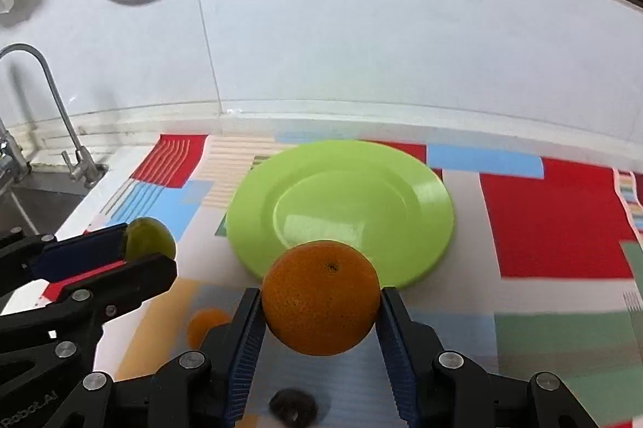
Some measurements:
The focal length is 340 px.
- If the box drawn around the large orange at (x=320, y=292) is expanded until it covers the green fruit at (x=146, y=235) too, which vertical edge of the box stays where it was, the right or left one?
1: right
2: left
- 1: right
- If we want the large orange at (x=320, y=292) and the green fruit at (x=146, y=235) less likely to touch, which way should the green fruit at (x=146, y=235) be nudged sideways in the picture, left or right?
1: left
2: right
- 1: left
